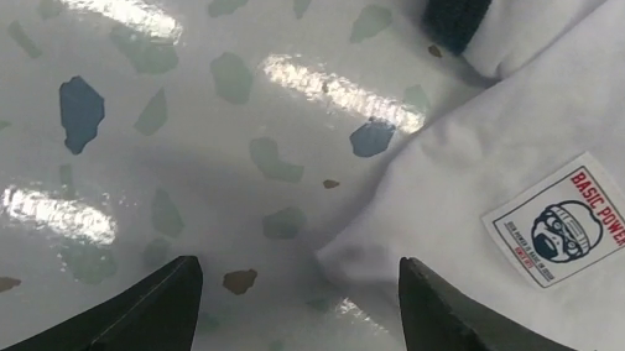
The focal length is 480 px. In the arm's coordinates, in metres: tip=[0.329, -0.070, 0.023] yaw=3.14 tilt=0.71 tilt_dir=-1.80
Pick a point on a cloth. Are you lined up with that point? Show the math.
Cloth: at (595, 31)
Going straight down, the gripper lands at: (292, 257)
Offset right in the picture ≈ 0.093 m
Offset up in the picture ≈ 0.073 m
Picture right, in the arm's axes = (cos(yaw), sin(yaw)) = (cos(3.14), sin(3.14)) = (-1.000, 0.002)
Picture up, in the arm's axes = (-sin(yaw), cos(yaw)) = (-0.002, -1.000)
Move = offset right × picture right + offset up × picture up = 0.093 × (-1.000, 0.002) + 0.073 × (-0.002, -1.000) = (-0.093, -0.073) m
New position = tip + move = (0.329, -0.070) + (-0.093, -0.073) = (0.236, -0.143) m
Distance to move = √((-0.093)² + (-0.073)²) = 0.118 m
Lined up (within 0.02 m)? 0.118 ≥ 0.02, so no
